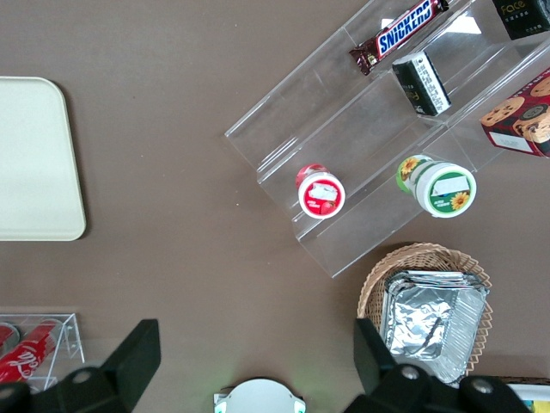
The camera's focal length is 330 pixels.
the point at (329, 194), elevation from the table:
17.2 cm
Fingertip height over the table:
41.5 cm
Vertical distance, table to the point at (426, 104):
13.4 cm
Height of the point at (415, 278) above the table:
8.0 cm
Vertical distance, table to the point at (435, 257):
2.6 cm
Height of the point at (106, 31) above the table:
0.0 cm
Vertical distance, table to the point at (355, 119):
1.8 cm
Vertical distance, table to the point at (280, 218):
0.0 cm
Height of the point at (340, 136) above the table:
1.9 cm
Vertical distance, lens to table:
54.7 cm
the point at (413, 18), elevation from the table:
4.9 cm
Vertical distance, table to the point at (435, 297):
7.5 cm
